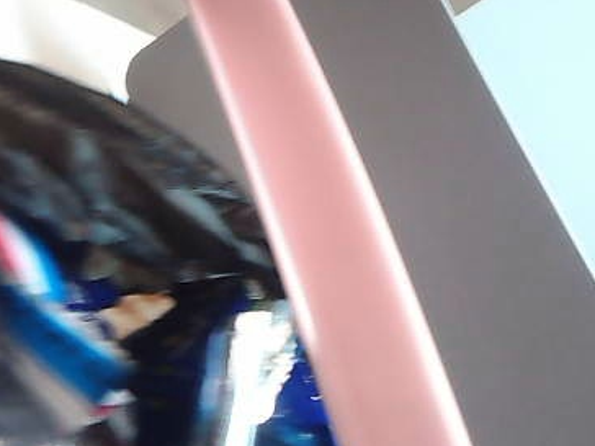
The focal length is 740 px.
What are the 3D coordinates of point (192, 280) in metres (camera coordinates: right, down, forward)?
(-0.033, 0.018, 0.240)

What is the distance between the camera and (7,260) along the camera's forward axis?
0.176m

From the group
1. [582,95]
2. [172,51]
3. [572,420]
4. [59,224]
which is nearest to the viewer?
[59,224]

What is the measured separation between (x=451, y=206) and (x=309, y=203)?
0.535 meters

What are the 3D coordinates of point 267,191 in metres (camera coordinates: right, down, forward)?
(-0.003, -0.003, 0.075)

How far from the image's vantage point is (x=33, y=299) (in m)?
0.168

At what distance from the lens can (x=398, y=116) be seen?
0.623 m

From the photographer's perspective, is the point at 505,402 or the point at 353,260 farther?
the point at 505,402

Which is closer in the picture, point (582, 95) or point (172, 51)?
point (172, 51)

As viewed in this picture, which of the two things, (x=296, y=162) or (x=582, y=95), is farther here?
(x=582, y=95)

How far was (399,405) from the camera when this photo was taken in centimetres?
6.8

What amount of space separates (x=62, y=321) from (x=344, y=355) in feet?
0.372

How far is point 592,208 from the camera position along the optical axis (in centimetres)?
207.3

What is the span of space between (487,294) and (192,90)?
35.1cm

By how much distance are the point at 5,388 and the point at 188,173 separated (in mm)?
82

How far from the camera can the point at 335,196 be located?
0.074m

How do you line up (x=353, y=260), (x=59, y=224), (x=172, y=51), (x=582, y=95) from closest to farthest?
1. (x=353, y=260)
2. (x=59, y=224)
3. (x=172, y=51)
4. (x=582, y=95)

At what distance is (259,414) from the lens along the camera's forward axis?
0.206 m

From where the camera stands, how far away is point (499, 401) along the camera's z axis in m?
0.569

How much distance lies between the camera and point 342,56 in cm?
65.2

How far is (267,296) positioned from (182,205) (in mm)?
46

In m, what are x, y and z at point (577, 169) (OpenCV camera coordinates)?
(0.782, -0.149, 2.010)

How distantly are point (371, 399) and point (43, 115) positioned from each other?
0.162m
